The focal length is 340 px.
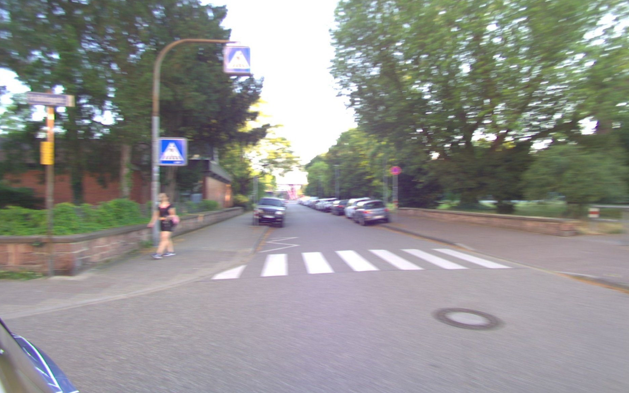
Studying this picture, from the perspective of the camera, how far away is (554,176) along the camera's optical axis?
1239cm

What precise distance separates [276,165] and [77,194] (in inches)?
1307

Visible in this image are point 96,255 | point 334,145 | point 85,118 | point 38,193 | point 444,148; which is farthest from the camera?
point 334,145

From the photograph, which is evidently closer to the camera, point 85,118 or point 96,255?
point 96,255

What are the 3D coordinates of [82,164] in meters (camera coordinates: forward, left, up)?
(13.89, 9.59, 1.27)

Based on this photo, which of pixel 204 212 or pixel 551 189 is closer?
pixel 551 189

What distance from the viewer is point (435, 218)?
798 inches

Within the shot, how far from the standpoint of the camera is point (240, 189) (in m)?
48.1

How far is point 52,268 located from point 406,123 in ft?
59.3

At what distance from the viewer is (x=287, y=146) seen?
1657 inches

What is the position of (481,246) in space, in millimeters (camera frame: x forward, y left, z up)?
(10328, -5091, -1484)

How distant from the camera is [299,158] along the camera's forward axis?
40340 millimetres

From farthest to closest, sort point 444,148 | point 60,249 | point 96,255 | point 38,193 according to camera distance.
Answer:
1. point 444,148
2. point 38,193
3. point 96,255
4. point 60,249

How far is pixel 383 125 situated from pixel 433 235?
1071 cm

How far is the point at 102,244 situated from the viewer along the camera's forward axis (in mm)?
7472

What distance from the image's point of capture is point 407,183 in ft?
97.7

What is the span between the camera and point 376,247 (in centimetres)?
1062

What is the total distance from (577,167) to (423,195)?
17.0 m

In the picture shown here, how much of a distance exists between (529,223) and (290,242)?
885cm

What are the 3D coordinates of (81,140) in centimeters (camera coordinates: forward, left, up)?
(1449, 1003, 234)

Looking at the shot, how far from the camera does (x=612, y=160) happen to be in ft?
36.7

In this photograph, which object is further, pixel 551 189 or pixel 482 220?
pixel 482 220

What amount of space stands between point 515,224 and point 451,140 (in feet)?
37.9
